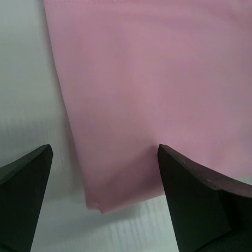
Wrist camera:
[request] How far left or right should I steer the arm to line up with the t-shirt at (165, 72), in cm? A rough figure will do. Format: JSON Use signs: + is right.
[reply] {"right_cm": 5}
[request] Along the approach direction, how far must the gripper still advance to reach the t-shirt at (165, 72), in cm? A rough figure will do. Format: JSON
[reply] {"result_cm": 6}
